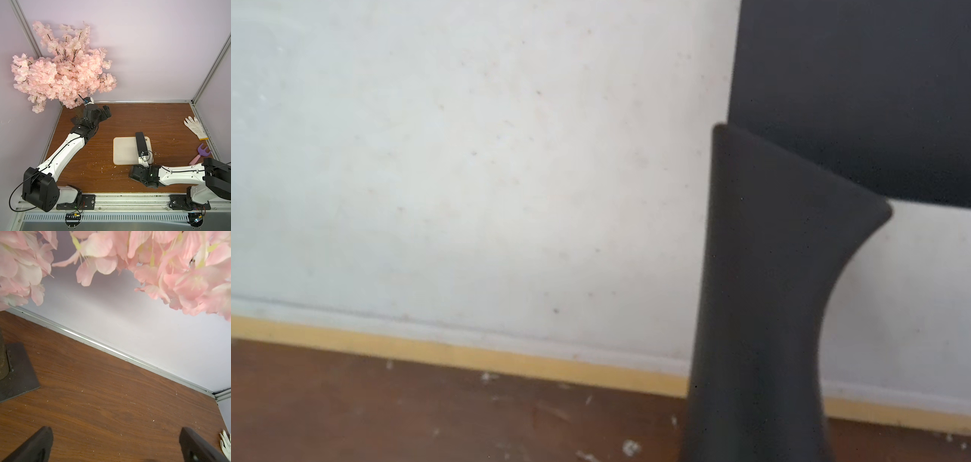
the cutting board @ column 431, row 43 camera depth: 0.15 meters
point column 558, row 25/point column 629, row 316 farther from lens: point column 558, row 25
distance camera to point column 622, row 21: 0.15 meters
point-to-point distance the cutting board @ column 431, row 43–point column 558, row 25: 0.03 meters
direct distance point column 622, row 21–point column 461, row 380: 0.10 meters
point column 461, row 380 range from camera: 0.14 meters
d(point column 629, row 316, point column 888, row 136): 0.08 meters
